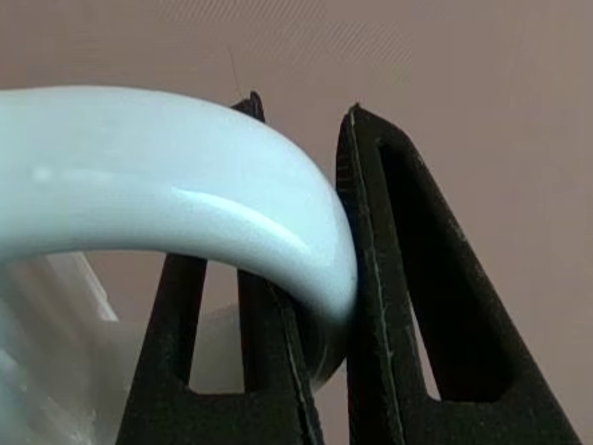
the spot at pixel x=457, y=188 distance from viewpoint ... 32 centimeters
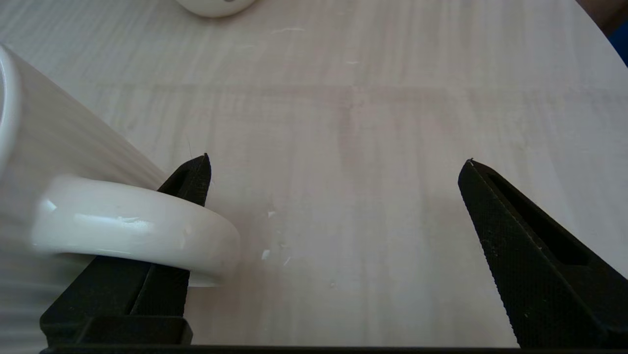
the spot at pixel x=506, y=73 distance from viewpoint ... 18 centimeters
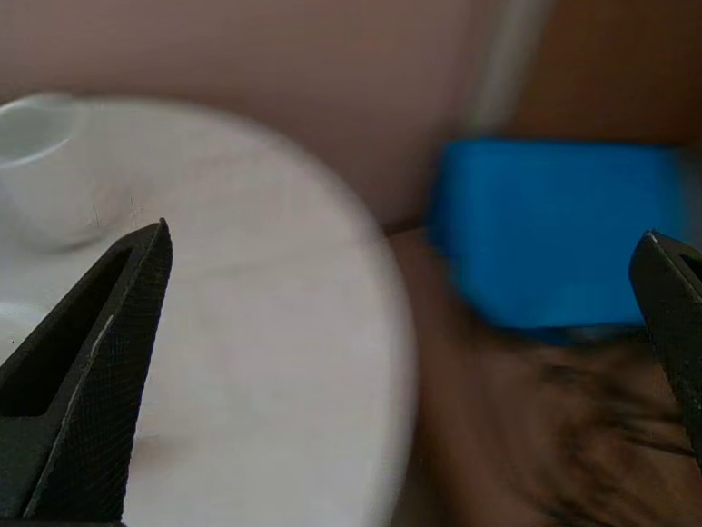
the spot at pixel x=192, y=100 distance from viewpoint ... 68 centimeters
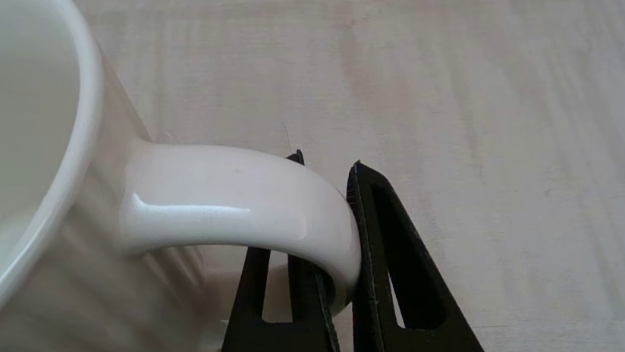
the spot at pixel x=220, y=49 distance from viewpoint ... 19 centimeters
